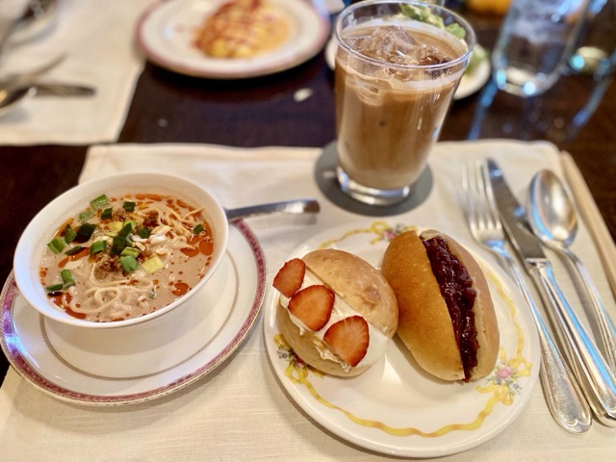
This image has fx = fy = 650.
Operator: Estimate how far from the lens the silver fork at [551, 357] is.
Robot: 40.3 cm
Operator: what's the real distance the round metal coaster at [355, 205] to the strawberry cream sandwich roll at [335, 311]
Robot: 15.6 cm
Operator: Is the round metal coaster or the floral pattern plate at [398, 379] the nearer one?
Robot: the floral pattern plate
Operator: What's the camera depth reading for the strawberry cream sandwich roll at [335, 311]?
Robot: 37.7 cm
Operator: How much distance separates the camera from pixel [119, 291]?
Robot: 37.9 cm
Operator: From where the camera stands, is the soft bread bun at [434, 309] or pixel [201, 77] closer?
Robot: the soft bread bun at [434, 309]
